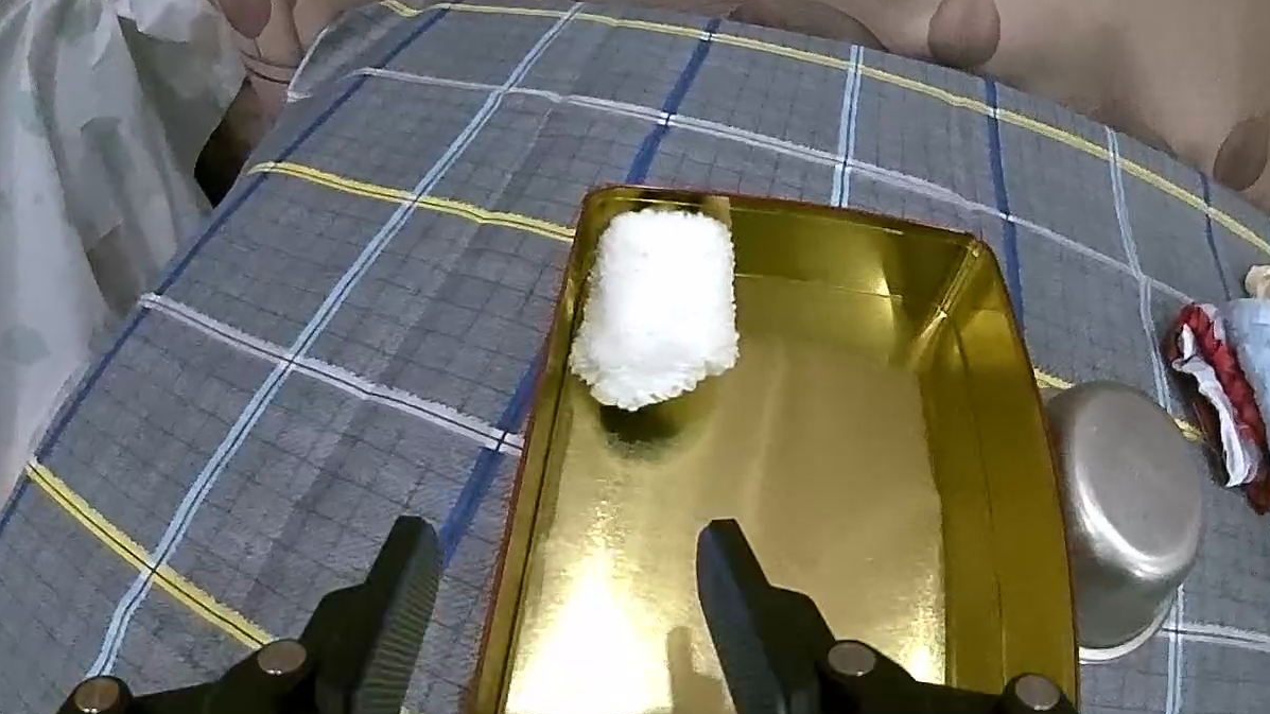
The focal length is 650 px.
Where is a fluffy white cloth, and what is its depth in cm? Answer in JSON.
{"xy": [656, 330], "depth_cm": 21.9}
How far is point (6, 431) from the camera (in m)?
0.51
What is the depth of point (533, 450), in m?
0.19
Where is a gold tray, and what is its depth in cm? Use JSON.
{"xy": [873, 440], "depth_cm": 23.1}
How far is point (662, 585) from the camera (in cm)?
20.6
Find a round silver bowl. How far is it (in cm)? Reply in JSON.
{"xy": [1120, 431], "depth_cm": 18.1}
